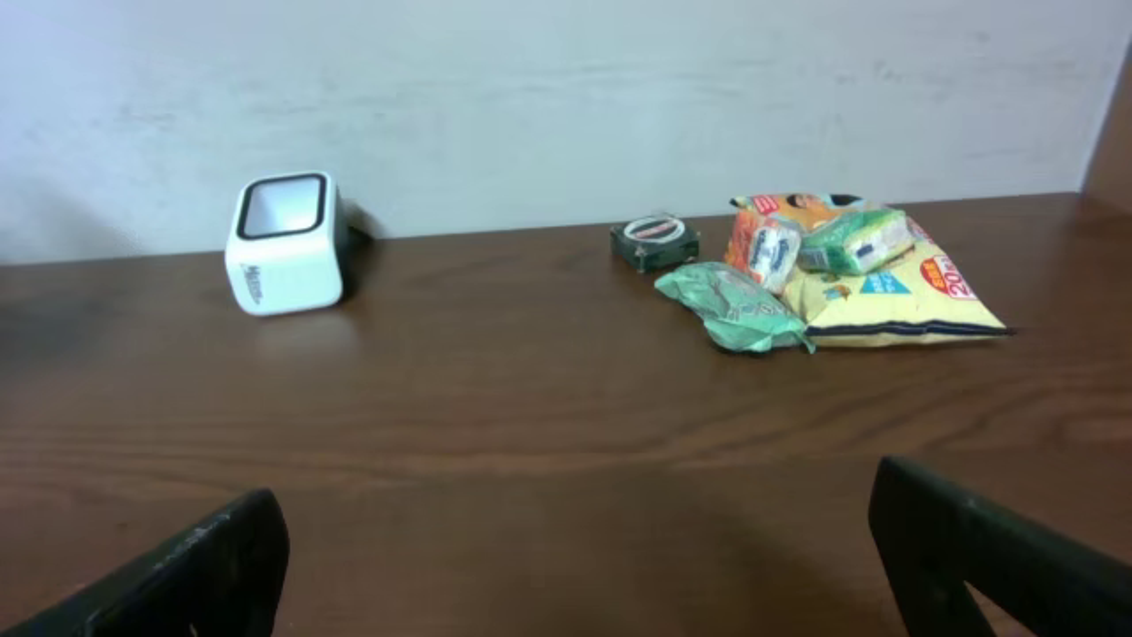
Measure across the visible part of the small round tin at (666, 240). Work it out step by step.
True span ≈ 7.5 cm
Edge pixels: (613, 250), (697, 235)
Span in the image = √((697 - 613)² + (250 - 235)²) = 85 px
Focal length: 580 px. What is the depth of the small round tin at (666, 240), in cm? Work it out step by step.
Depth = focal length × true span / span in the image = 580 × 7.5 / 85 = 51.2 cm
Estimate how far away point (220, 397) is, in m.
0.399
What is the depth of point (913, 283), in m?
0.375
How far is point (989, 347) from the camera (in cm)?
39.0
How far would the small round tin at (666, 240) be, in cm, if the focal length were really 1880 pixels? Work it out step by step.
Depth = focal length × true span / span in the image = 1880 × 7.5 / 85 = 165.9 cm
